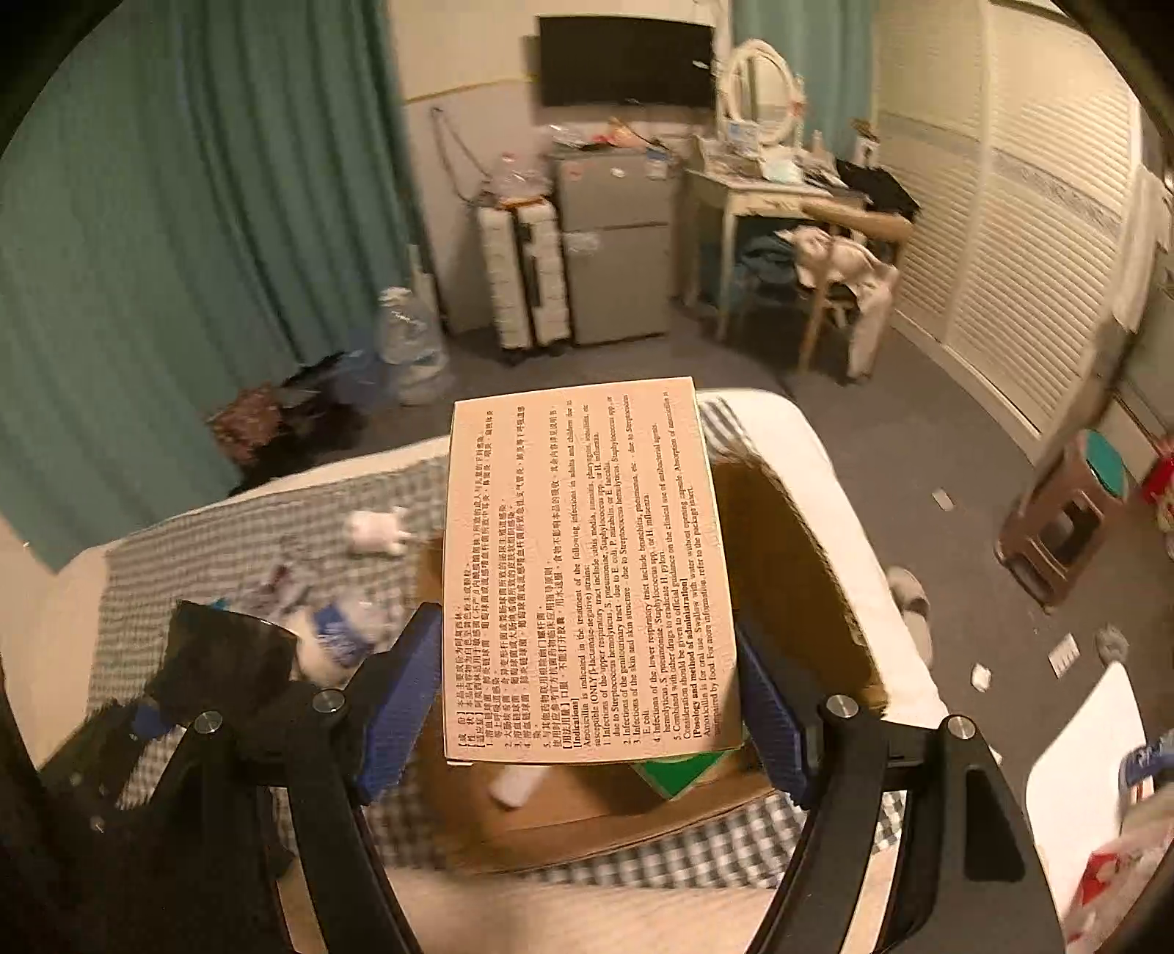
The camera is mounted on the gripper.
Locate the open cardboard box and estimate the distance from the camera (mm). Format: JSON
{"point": [793, 588], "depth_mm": 328}
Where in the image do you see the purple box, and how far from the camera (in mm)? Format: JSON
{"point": null, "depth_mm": null}
